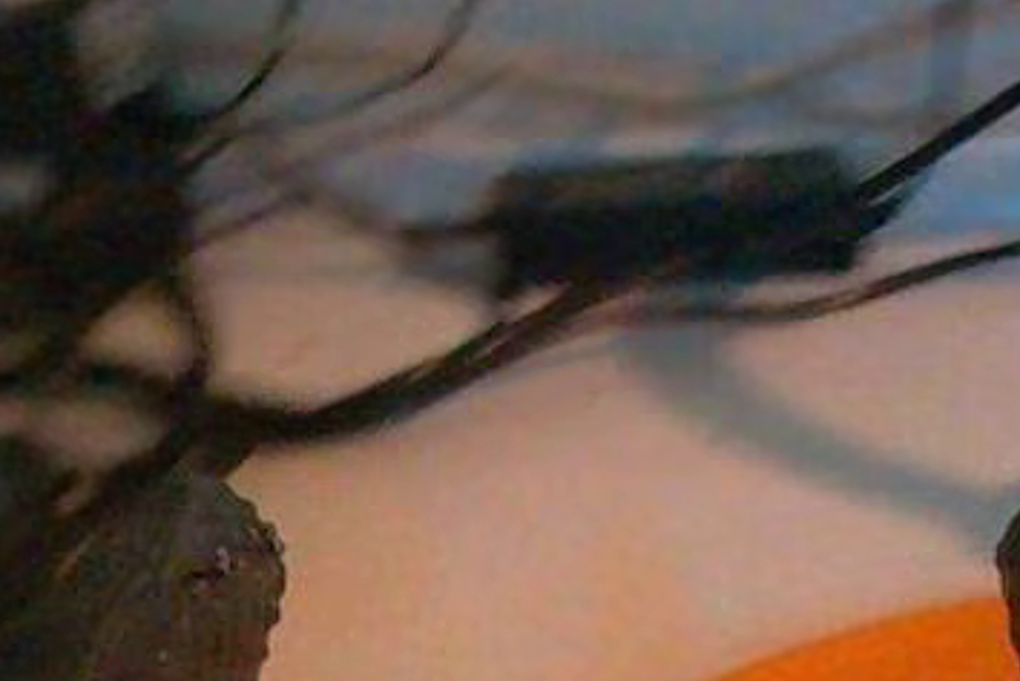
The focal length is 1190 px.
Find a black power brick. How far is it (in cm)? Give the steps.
Location: (757, 214)
Endpoints: (478, 232), (888, 208)
Apparent size = √((888 − 478)² + (232 − 208)²) = 411 px
True size ≈ 14.2 cm
Depth = focal length × true size / apparent size = 1190 × 14.2 / 411 = 41.1 cm
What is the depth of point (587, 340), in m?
0.378
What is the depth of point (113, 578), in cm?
8.0
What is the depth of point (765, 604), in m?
0.267
